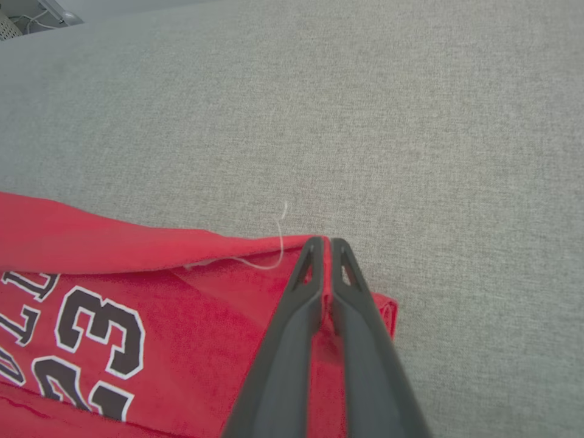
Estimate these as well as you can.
Out of the garment at (201,286) and pixel (212,189), which is closer in? Answer: the garment at (201,286)
Based on this photo, what's the distance between the garment at (201,286) and pixel (212,189)? Answer: ~67 millimeters
how far pixel (526,79) from pixel (143,392) Answer: ~307 millimeters
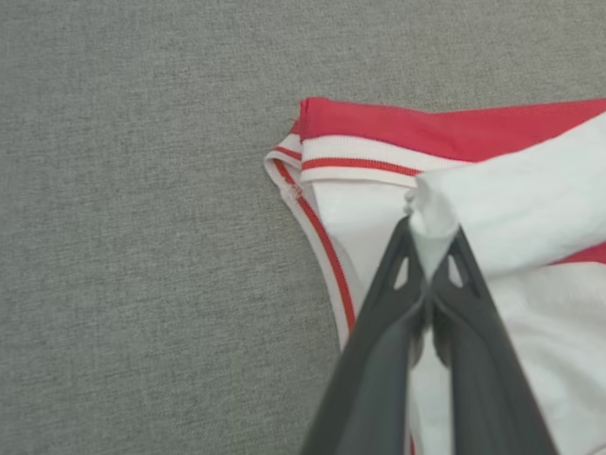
Out of pixel (577,414) and pixel (361,58), which is closer in? Answer: pixel (577,414)
Based on this photo, what's the distance between pixel (534,282) and pixel (193,83)? Answer: ~172 millimeters
how far pixel (577,414) from pixel (19,66) Answer: ~278 millimeters
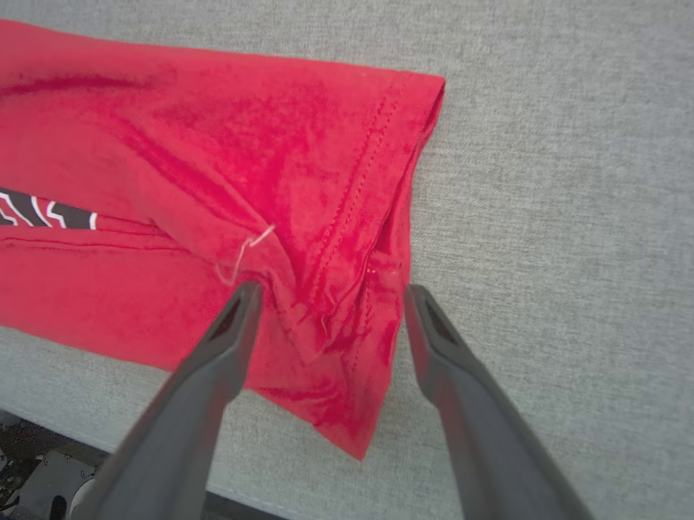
Based on this photo, what's the distance between pixel (380,23) and pixel (249,472)? Answer: ~197 millimeters
how far pixel (282,446) from the garment at (142,129) Answer: ~145 millimeters
